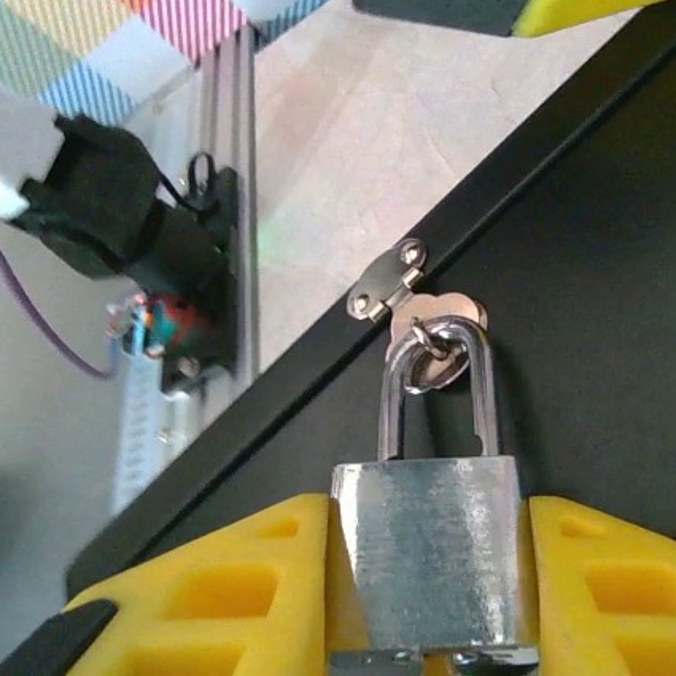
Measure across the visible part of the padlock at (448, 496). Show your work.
True span ≈ 2.4 cm
Opposite edges: (341, 521), (517, 481)
Apparent span = √((517 − 341)² + (521 − 481)²) = 180 px
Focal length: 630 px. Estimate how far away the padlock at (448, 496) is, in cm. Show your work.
Depth = focal length × true span ÷ apparent span = 630 × 2.4 ÷ 180 = 8.4 cm
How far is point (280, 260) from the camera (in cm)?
46.0
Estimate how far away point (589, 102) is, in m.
0.13
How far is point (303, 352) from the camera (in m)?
0.14
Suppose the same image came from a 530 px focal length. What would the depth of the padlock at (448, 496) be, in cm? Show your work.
Depth = focal length × true span ÷ apparent span = 530 × 2.4 ÷ 180 = 7.1 cm
